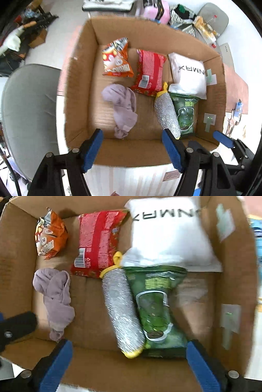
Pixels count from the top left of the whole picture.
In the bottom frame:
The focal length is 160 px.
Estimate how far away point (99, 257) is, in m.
0.211
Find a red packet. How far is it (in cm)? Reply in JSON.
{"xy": [99, 243], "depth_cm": 20.9}
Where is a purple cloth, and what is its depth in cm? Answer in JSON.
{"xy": [56, 298], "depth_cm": 20.9}
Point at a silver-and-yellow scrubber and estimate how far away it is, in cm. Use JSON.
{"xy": [122, 308], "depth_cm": 19.0}
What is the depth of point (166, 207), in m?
0.166
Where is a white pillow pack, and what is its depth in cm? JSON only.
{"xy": [169, 231], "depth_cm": 16.5}
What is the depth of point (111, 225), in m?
0.212
